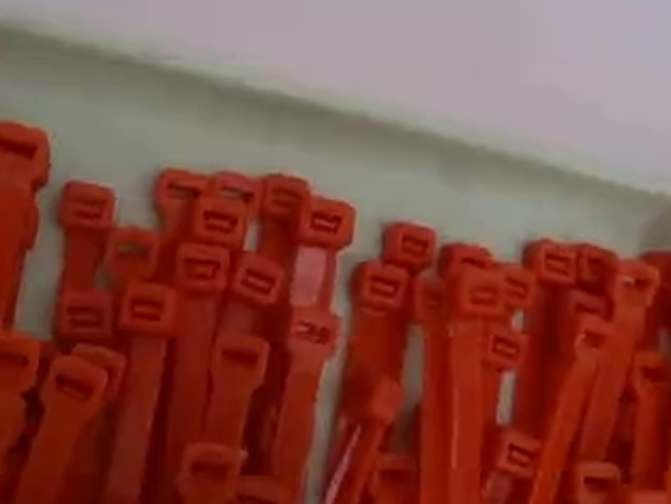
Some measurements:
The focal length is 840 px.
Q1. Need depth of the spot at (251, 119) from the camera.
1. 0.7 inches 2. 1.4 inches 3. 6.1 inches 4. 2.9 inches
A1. 3

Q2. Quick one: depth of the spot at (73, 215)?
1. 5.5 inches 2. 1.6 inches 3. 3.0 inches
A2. 1

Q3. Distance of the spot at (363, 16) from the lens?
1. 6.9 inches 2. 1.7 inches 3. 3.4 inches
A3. 1

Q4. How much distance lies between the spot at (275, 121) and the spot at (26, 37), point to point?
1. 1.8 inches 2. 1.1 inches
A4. 1

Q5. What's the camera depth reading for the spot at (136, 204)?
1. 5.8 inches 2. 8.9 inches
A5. 1

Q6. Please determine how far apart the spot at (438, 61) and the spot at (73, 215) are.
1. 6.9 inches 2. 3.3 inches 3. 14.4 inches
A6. 2

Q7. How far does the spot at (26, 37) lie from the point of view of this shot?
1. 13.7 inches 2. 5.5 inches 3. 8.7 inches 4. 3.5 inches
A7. 2

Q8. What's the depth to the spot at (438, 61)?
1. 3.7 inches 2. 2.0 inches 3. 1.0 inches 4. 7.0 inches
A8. 4

